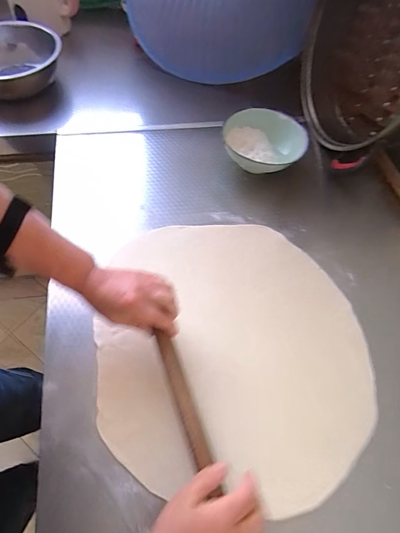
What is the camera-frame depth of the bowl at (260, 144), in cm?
63.4
